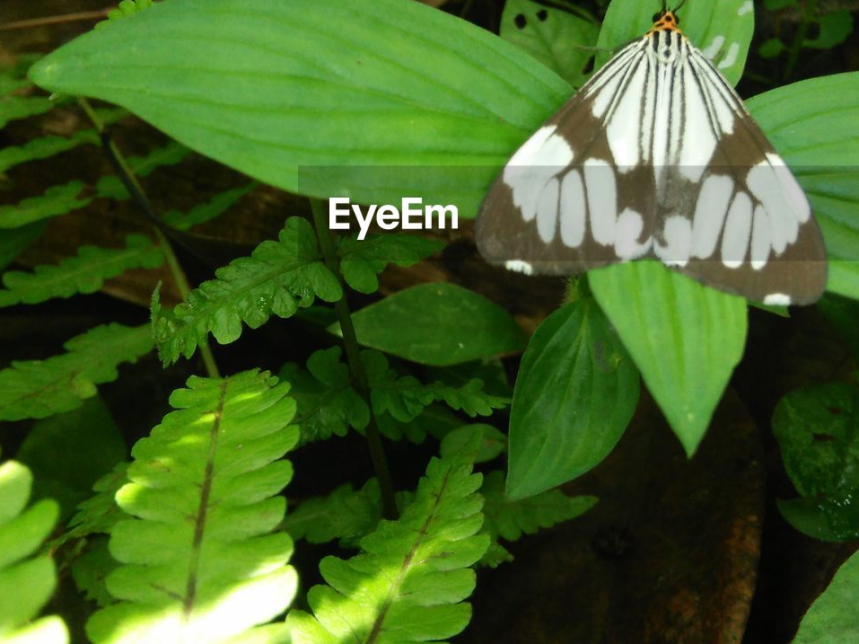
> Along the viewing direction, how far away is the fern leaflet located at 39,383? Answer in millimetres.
105 millimetres.
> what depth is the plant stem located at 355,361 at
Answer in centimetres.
10.3 centimetres.
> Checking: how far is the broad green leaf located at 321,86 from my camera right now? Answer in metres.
0.085 metres.
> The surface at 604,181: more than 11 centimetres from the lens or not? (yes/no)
No.
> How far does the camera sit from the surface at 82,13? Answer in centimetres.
14.3 centimetres.
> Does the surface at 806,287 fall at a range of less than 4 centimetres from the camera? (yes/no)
No.
